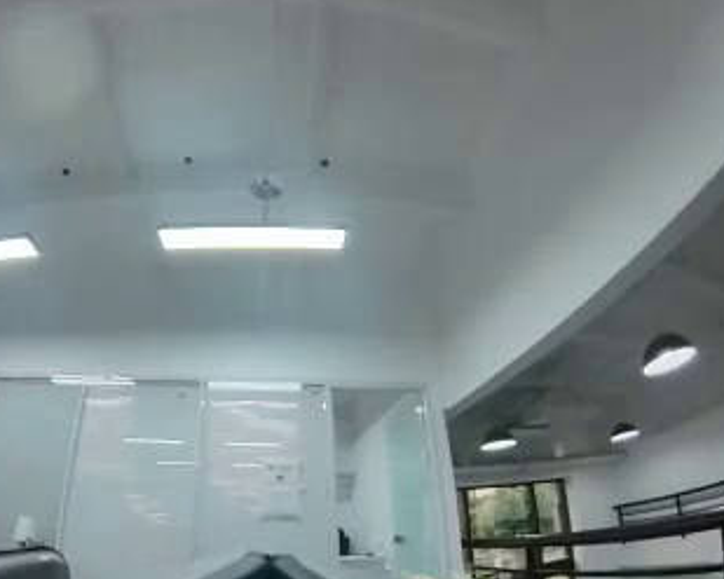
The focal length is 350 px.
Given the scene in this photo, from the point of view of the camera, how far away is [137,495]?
2002mm

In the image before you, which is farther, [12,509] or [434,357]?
[434,357]

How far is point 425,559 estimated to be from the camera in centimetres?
259.4

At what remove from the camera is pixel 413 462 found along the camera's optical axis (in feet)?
10.238

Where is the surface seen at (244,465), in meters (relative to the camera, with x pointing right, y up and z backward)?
(-0.887, -1.367, -2.418)

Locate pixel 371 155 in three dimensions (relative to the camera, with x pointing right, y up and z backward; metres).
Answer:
(0.097, 1.076, -2.928)

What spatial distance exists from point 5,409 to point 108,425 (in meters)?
1.139

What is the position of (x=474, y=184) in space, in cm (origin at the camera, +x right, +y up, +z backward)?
(95.6, 90.0, -310.5)

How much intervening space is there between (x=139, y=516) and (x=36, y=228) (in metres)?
2.760

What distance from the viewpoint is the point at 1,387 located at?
2124 mm

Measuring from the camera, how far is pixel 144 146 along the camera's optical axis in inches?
95.32

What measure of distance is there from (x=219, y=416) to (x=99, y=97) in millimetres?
2658

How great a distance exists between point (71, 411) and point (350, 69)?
11.375 ft

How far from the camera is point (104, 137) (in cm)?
225.7

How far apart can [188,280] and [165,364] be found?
0.871m

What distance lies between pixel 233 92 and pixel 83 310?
8.103ft

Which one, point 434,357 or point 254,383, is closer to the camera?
point 254,383

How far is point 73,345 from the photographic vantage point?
259.2cm

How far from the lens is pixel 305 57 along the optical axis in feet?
7.448

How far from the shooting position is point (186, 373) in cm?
274.6
